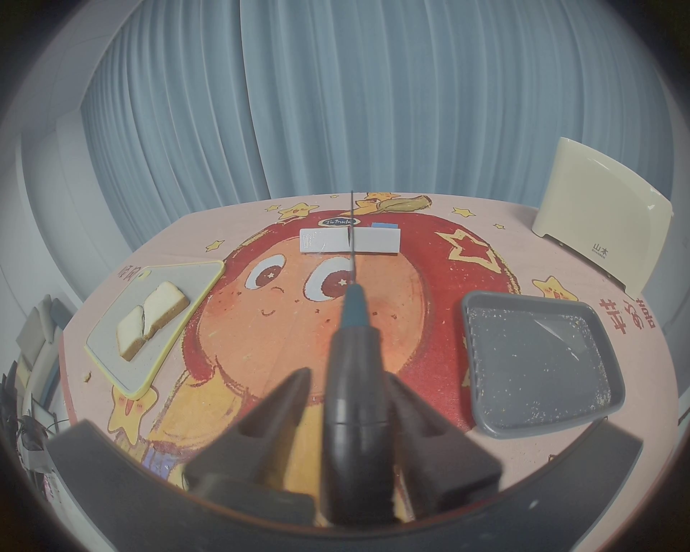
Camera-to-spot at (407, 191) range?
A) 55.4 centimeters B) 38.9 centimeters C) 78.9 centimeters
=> C
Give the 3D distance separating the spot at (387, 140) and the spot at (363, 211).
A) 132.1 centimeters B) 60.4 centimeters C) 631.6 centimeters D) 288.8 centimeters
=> B
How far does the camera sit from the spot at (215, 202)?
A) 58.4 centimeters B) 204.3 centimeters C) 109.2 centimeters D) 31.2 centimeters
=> C
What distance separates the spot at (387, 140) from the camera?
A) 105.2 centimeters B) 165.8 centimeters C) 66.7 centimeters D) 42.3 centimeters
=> C
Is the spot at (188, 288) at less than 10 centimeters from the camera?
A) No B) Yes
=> A
